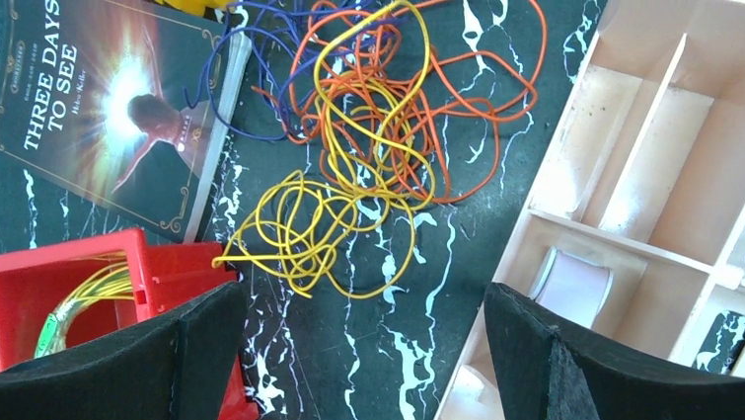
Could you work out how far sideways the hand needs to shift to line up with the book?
Left 19.9 cm

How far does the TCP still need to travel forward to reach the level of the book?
Around 18.2 cm

